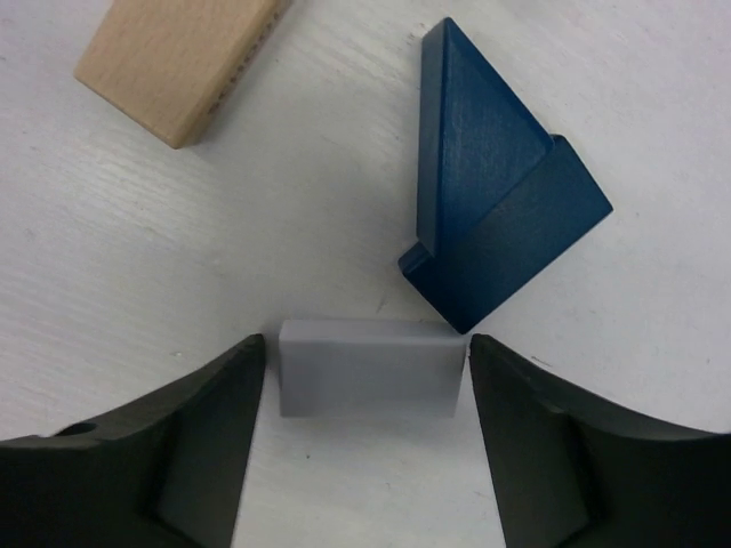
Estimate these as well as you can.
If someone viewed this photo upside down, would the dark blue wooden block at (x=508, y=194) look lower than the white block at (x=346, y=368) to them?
yes

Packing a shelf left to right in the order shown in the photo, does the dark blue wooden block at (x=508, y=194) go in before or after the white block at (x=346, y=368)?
after

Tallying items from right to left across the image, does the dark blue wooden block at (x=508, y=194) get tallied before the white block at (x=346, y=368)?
yes

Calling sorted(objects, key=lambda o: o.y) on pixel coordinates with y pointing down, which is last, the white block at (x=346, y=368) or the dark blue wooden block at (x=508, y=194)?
the white block

